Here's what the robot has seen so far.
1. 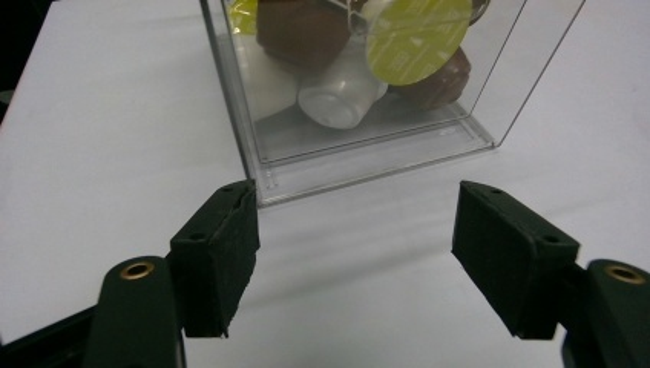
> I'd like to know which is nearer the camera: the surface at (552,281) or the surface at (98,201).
surface at (552,281)
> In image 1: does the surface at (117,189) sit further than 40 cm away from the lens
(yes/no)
No
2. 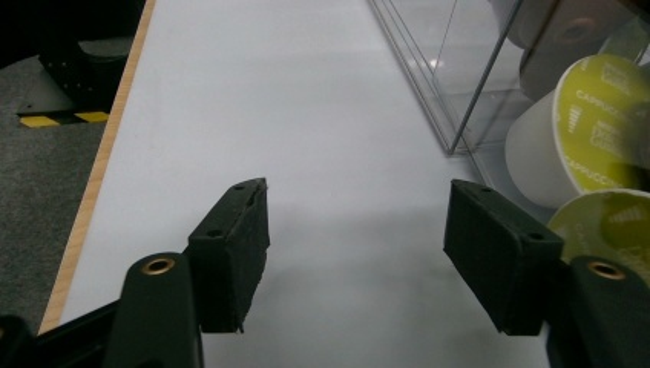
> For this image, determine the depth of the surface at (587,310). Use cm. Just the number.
5.8
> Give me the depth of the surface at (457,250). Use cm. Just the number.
11.1
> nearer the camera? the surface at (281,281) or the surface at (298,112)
surface at (281,281)
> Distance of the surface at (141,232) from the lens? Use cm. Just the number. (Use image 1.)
20.1
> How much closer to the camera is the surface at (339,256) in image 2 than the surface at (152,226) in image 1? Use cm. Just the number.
2.9
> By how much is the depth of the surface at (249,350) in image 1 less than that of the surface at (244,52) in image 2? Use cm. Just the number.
10.7
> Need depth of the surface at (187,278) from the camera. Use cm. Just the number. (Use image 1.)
7.2
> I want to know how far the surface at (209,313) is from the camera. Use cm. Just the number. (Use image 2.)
7.8
